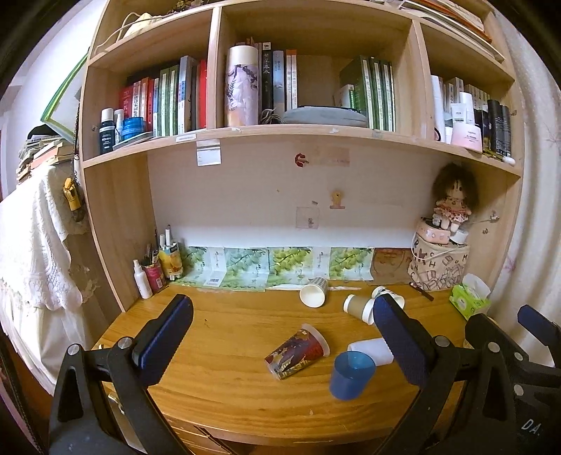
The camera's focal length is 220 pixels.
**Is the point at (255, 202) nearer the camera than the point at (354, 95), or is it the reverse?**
the point at (354, 95)

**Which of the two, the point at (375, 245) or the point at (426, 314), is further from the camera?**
the point at (375, 245)

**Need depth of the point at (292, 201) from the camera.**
65.4 cm

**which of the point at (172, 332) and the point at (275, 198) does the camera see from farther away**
the point at (275, 198)

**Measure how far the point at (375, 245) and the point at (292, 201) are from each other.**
32.3 cm

